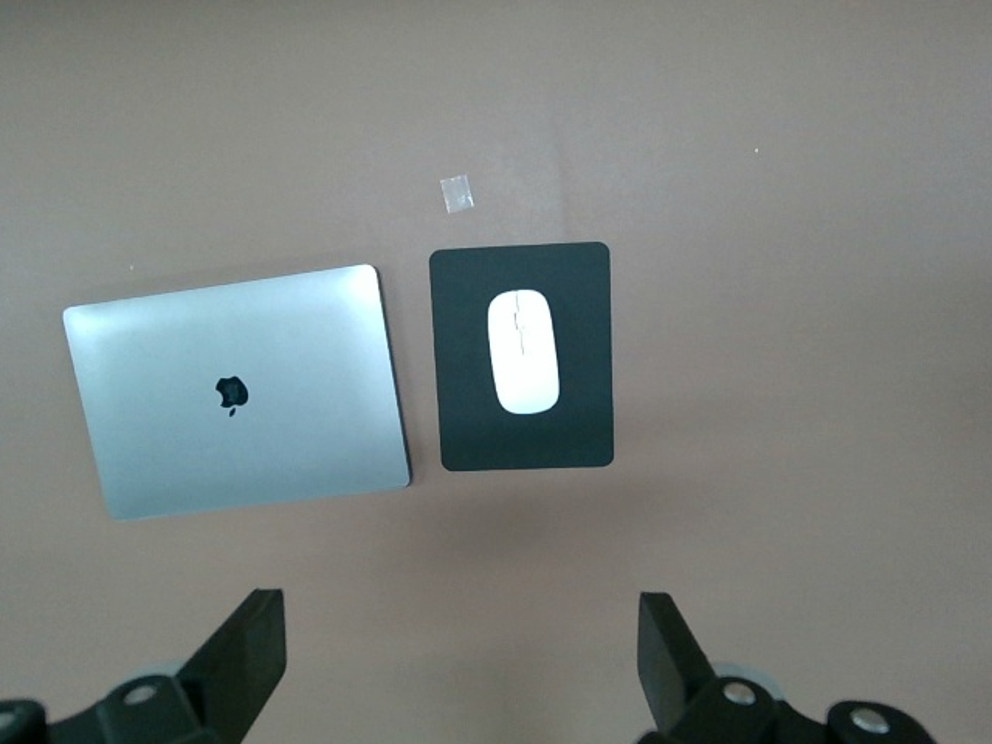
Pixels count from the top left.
### Guess how far the mouse at (521, 329) is from the lens. Use a full sentence.
The photo places the mouse at (521, 329) at a depth of 22 in.

### From the wrist cam's point of view, where is the mouse at (521, 329) relative to the gripper's aim, horizontally and vertically? Use a full sentence.
The lateral and vertical move bringing the gripper in line with the mouse at (521, 329) is 1 in to the right and 3 in up.

